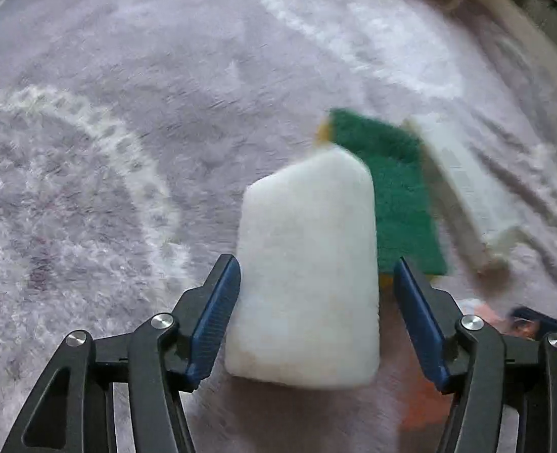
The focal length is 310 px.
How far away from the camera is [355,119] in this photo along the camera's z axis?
0.163 m

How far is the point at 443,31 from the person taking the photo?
370mm

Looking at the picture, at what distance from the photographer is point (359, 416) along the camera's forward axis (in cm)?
12.4

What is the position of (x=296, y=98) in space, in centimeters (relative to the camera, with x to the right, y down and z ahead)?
(1.1, -8.5, 19.7)

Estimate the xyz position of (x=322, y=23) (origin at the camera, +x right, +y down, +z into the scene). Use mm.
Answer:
(39, -196, 254)

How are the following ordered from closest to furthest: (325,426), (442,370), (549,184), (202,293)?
1. (442,370)
2. (202,293)
3. (325,426)
4. (549,184)

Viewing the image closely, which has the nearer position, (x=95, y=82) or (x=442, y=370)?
(x=442, y=370)

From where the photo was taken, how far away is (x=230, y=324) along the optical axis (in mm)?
110

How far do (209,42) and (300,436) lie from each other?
0.812ft

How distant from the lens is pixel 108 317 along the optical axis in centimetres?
11.4

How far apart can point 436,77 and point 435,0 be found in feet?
1.196

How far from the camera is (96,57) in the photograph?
0.162m

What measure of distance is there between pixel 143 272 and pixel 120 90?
4.36 inches

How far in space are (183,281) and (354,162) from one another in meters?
0.088

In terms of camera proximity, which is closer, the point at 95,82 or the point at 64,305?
the point at 64,305

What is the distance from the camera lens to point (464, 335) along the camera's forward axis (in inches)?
2.71

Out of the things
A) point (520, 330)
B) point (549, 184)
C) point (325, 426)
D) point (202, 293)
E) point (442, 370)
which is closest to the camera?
point (442, 370)

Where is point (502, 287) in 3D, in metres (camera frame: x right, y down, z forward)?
(0.156, 0.049, 0.176)

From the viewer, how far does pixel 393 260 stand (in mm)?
137

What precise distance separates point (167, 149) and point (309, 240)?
9.2 cm

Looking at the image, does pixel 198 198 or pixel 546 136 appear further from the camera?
pixel 546 136

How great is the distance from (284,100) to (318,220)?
0.114m

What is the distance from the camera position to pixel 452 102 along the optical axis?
0.267 m
